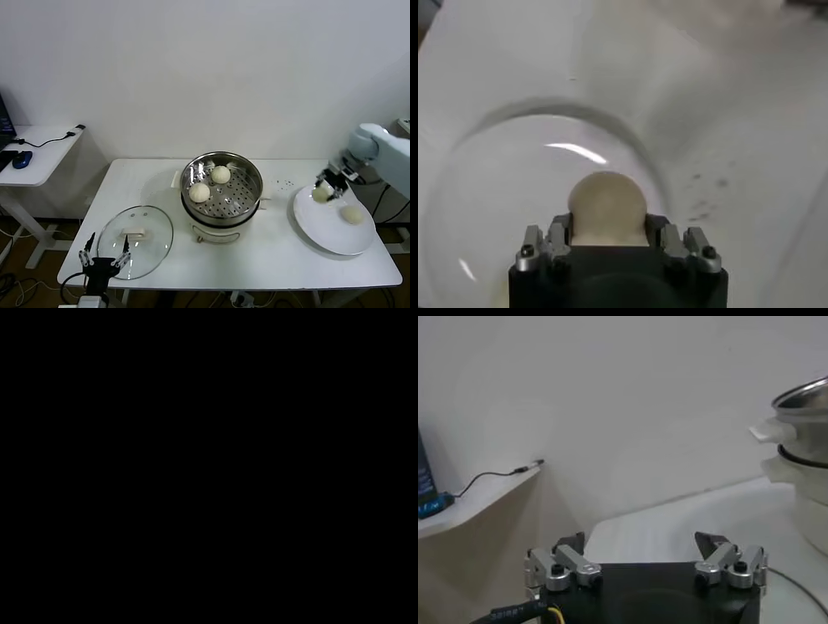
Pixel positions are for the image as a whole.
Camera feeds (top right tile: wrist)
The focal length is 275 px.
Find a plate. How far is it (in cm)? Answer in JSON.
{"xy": [484, 201], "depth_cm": 37.5}
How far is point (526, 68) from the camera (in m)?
0.365
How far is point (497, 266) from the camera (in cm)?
38.7
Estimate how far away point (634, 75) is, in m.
0.384
